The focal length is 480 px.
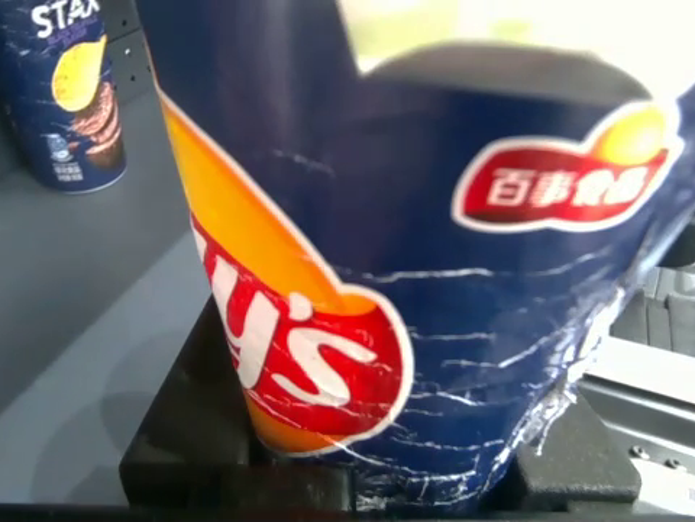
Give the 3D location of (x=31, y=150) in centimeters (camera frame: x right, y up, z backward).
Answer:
(-21.7, 7.6, -30.8)

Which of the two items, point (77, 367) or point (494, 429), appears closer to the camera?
point (494, 429)

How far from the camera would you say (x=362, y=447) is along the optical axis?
6.3 centimetres

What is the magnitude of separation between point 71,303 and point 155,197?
11.0 centimetres

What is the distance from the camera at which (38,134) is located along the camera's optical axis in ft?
0.97

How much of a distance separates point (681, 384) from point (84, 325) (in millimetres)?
439

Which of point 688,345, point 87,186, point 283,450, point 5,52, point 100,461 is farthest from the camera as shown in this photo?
point 688,345

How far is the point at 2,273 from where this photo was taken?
0.27 m

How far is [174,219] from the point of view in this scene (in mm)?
334

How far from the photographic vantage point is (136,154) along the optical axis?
0.38 m

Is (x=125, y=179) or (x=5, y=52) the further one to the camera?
(x=125, y=179)

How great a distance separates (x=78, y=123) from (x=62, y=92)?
0.02 meters

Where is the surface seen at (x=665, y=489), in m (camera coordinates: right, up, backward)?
(0.228, -0.165, -0.354)

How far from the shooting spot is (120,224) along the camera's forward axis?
0.32 metres

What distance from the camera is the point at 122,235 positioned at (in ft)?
1.03

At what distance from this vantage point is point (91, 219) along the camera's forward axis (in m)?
0.32

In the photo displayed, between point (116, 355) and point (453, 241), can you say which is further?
point (116, 355)

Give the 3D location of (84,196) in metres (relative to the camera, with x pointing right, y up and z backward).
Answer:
(-0.192, 0.047, -0.332)

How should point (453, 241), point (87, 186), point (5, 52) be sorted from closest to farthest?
point (453, 241) → point (5, 52) → point (87, 186)

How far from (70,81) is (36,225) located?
0.319 feet

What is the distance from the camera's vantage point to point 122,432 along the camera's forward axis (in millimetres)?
219

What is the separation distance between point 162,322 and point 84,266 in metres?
0.07

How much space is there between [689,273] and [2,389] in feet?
1.87
